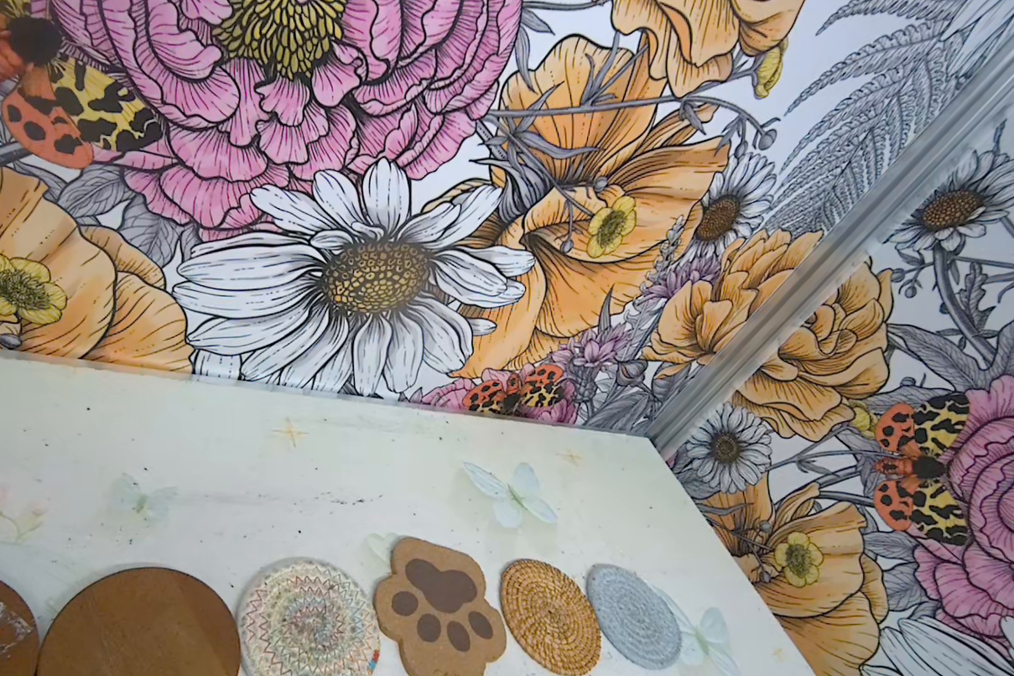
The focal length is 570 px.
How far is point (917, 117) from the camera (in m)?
0.631
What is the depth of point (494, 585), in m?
0.518
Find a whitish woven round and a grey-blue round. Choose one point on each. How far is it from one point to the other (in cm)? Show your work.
Whitish woven round: at (309, 633), depth ≈ 39.8 cm
Grey-blue round: at (634, 616), depth ≈ 57.1 cm
Gap in the image plane ≈ 29.6 cm
Depth gap = 57.1 − 39.8 = 17.3 cm
Straight-line distance = √(gap in the image plane² + depth gap²) = √(29.6² + 17.3²) = 34.3 cm
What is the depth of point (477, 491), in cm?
59.8
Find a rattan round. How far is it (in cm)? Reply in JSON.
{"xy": [550, 616], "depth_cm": 51.7}
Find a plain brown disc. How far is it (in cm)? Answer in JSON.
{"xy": [139, 656], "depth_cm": 33.4}
